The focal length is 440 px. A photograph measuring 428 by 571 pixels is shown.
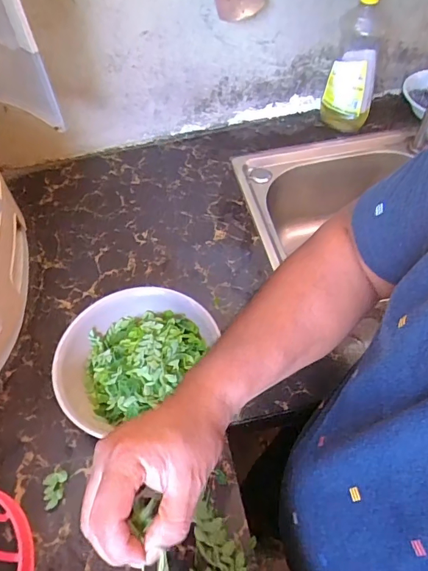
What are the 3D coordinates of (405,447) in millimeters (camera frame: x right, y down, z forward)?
(130, 111, 294)

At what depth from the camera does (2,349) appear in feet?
1.86

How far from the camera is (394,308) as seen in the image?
33.2 cm

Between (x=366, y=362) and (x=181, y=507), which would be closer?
(x=181, y=507)

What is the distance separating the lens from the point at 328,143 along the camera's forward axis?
871 millimetres

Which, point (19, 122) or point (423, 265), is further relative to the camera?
point (19, 122)

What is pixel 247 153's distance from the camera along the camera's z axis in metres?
0.85

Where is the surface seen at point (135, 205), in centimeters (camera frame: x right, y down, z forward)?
(-13.8, -14.1, 77.6)

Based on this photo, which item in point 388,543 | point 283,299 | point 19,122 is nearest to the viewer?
point 388,543

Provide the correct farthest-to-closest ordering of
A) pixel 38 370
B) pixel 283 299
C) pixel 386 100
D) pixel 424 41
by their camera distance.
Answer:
pixel 386 100 → pixel 424 41 → pixel 38 370 → pixel 283 299

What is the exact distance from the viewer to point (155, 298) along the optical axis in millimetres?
582

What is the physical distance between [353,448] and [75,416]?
0.30 m

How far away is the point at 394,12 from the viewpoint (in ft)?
2.54

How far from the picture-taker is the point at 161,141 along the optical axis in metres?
0.87

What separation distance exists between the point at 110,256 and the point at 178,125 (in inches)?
12.91

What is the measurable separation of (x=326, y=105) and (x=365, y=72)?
9.1cm

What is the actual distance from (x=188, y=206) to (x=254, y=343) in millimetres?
437

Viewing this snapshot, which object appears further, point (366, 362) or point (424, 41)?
point (424, 41)

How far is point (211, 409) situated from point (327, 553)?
158 millimetres

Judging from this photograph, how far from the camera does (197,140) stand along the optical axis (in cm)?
88.1

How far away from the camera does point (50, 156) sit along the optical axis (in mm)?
836

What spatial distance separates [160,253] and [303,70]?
47.6 cm

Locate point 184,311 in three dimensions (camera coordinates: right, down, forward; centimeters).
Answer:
(-3.9, 3.5, 57.9)
